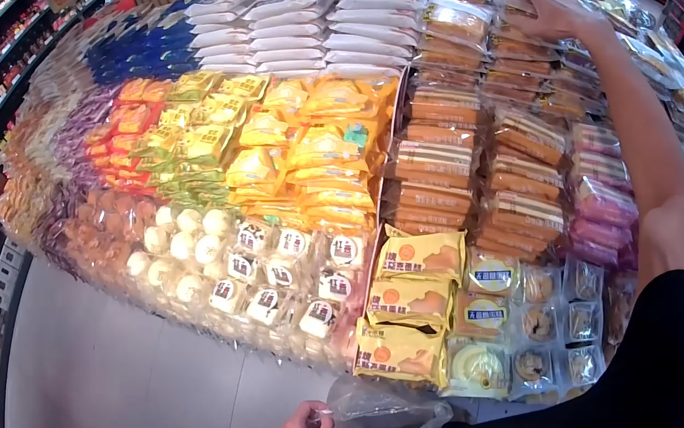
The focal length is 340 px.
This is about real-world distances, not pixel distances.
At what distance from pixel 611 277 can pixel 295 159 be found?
61.7 centimetres

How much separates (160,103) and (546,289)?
2.834 feet

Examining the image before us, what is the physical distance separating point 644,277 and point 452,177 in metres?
0.31

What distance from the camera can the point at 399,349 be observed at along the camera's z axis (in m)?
0.48

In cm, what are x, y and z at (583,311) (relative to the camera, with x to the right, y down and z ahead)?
(40.8, 15.9, 44.8)

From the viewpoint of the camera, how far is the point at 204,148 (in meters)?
0.55

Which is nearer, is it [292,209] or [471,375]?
[471,375]

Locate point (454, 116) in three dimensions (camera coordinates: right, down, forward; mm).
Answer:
(182, -167, 524)

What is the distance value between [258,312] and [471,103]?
509 mm

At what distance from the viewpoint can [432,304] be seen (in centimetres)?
49.8

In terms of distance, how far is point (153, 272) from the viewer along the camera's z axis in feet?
2.06

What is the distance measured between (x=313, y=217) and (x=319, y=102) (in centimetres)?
21.1

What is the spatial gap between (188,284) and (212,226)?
131mm

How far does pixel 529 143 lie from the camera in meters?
0.47

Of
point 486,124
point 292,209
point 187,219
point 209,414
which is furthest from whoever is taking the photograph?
point 209,414

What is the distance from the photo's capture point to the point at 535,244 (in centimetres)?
48.1

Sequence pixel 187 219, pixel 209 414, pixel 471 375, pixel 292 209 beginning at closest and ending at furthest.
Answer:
pixel 471 375 → pixel 292 209 → pixel 187 219 → pixel 209 414

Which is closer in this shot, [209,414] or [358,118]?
[358,118]

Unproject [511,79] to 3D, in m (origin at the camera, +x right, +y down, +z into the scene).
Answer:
(0.285, -0.245, 0.503)

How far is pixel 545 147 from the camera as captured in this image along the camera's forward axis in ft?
1.48

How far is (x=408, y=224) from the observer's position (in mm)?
572

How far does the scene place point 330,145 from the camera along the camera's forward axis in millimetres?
507

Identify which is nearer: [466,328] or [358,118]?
[466,328]
